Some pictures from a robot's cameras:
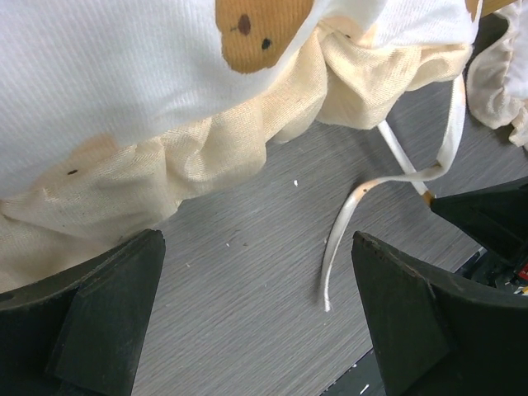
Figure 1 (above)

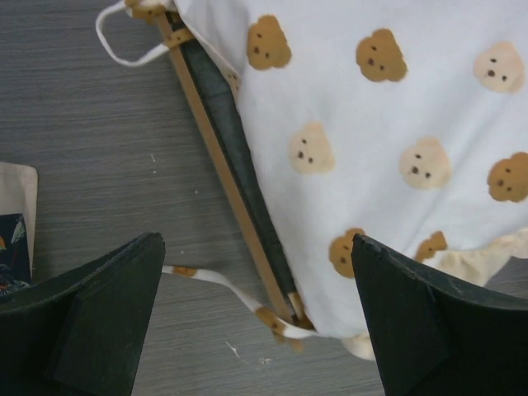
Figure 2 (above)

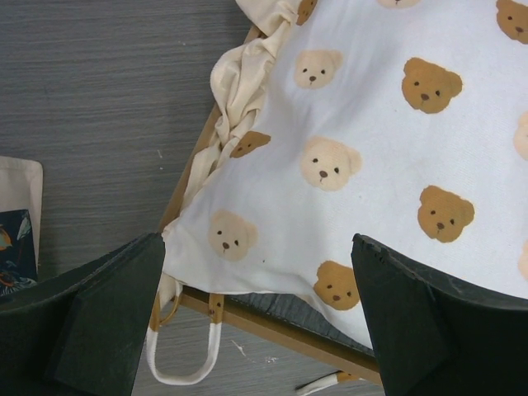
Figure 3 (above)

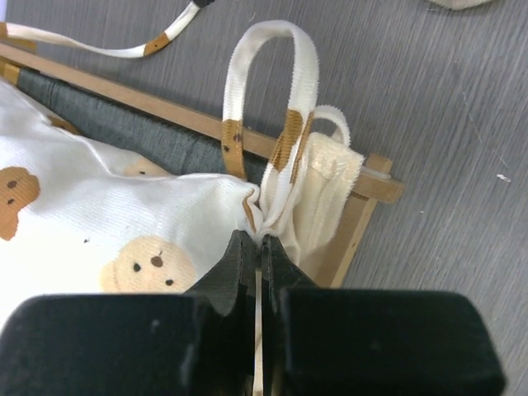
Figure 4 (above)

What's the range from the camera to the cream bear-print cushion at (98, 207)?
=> 5.7 in
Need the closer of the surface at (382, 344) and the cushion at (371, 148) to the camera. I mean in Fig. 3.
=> The surface at (382, 344)
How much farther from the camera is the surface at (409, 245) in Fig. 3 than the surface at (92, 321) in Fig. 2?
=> 5.0 in
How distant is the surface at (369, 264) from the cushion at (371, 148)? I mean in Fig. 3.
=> 4.5 in
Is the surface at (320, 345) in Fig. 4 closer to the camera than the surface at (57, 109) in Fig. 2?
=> Yep
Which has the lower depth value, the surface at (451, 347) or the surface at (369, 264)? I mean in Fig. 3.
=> The surface at (451, 347)
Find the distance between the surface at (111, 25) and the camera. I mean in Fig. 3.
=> 15.7 in
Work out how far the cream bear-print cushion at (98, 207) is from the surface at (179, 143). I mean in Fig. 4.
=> 3.5 in
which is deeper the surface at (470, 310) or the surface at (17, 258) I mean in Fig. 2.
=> The surface at (17, 258)
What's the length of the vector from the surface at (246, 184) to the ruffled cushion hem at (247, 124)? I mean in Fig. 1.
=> 5.6 in
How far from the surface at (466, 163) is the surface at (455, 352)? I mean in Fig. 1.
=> 15.2 in
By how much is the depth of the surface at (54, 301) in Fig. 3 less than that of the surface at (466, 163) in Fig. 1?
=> 12.6 in
